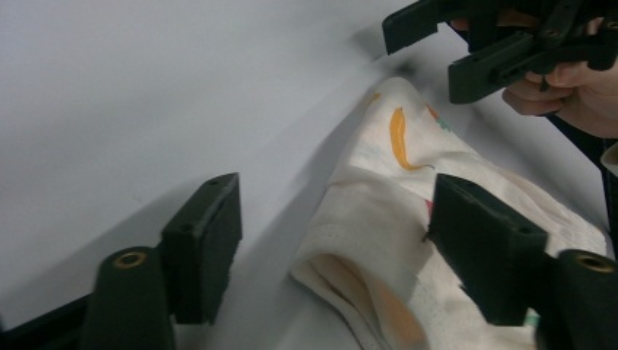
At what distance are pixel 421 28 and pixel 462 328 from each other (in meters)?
0.194

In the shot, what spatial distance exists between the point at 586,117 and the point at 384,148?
0.636 ft

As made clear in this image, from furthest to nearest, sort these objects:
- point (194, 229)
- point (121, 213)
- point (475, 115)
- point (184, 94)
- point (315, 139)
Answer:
1. point (475, 115)
2. point (315, 139)
3. point (184, 94)
4. point (121, 213)
5. point (194, 229)

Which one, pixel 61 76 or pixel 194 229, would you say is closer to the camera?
pixel 194 229

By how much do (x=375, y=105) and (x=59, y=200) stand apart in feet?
0.461

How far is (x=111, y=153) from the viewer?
10.3cm

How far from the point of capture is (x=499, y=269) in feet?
0.218

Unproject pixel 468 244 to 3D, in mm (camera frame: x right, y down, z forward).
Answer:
(39, 17, 76)

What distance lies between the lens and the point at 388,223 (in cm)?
10.4

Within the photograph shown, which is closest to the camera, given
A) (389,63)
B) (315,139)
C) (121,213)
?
(121,213)

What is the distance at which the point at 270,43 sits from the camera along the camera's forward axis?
0.176 meters

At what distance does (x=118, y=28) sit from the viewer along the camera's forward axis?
13.0 cm

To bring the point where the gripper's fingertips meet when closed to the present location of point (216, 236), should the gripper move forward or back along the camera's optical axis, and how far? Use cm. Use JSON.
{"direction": "back", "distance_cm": 3.8}

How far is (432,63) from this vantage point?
28.0cm

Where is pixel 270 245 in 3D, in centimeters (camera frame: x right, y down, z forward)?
(-1.3, 2.6, 11.4)

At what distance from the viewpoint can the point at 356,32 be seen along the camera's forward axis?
237mm

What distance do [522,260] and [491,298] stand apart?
11 mm

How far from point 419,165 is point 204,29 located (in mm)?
125

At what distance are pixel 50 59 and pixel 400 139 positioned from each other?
14.7 centimetres

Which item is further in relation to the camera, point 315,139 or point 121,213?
point 315,139

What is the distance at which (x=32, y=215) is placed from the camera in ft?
0.277

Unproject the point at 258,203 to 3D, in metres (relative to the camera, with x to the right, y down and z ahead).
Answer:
(-0.019, 0.011, 0.120)

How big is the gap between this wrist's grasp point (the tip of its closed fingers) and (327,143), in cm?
4.9

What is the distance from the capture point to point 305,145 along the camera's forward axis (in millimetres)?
148

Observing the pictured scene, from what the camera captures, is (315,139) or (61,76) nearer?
(61,76)

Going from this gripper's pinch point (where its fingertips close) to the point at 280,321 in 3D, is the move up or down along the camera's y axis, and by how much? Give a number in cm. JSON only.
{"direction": "down", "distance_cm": 4.2}

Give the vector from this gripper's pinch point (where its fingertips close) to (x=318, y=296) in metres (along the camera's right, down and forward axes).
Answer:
(-0.007, 0.038, 0.001)
